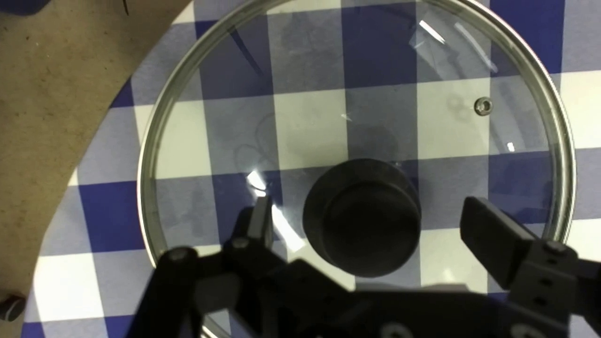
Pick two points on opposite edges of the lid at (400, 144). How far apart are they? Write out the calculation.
Actual size ~ 23.8 cm
Opposite edges: (144, 139), (572, 148)
Size in the image = sqrt((572 - 144)**2 + (148 - 139)**2) = 428 px
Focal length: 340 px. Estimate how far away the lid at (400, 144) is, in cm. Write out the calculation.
Depth = focal length * actual size / size in the image = 340 * 23.8 / 428 = 18.9 cm
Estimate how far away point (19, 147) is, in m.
0.915
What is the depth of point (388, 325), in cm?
7.4
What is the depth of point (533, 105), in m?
0.192
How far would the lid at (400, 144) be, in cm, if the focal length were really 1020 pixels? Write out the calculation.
Depth = focal length * actual size / size in the image = 1020 * 23.8 / 428 = 56.7 cm
